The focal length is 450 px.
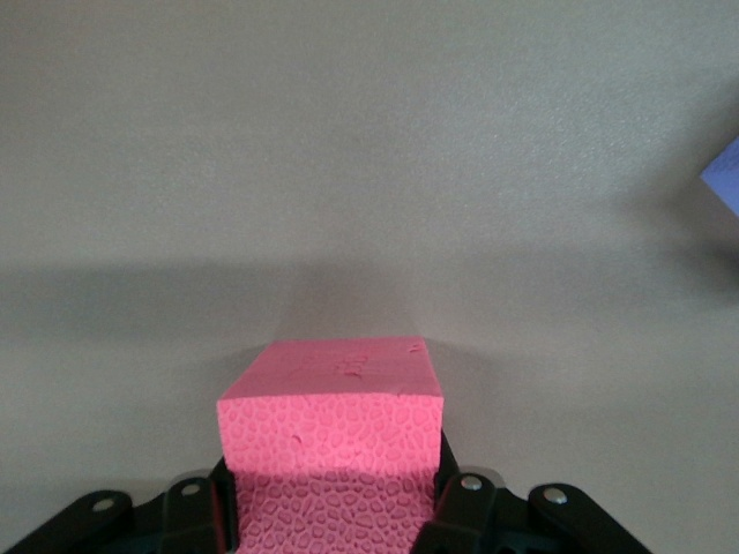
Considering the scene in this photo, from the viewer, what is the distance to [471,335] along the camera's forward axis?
17.6cm

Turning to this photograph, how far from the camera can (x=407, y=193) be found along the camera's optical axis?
169mm

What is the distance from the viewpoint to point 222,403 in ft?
0.390

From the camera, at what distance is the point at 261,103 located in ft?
0.544

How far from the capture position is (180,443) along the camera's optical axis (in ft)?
0.608

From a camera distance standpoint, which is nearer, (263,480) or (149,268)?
(263,480)

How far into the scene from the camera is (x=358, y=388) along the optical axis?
123mm

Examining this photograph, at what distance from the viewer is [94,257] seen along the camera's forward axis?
175 millimetres

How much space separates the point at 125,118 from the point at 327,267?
0.311ft

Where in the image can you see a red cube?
(331,451)

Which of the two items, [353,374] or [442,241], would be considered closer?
[353,374]

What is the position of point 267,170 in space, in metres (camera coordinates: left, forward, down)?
(0.040, 0.169, -0.041)

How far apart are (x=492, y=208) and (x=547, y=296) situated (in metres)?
0.041

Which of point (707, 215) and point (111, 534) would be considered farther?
point (707, 215)

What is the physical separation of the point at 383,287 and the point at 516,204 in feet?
0.195

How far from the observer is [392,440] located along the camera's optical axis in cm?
12.0

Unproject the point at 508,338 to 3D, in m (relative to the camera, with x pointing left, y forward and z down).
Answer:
(-0.054, 0.176, 0.024)
